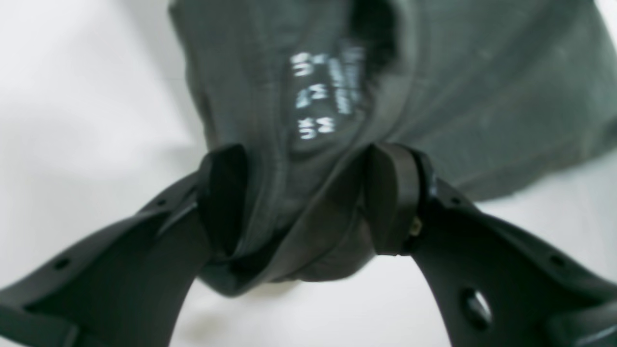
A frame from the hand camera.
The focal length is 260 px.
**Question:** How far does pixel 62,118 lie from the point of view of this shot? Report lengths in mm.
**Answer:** 137 millimetres.

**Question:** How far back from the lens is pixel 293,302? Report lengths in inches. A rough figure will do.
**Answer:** 6 inches.

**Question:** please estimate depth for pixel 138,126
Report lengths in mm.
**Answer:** 140 millimetres.

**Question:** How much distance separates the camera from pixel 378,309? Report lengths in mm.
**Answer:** 154 millimetres.

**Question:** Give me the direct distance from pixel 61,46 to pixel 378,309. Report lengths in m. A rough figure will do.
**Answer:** 0.23 metres.

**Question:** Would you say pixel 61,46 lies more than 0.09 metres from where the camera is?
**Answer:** Yep.

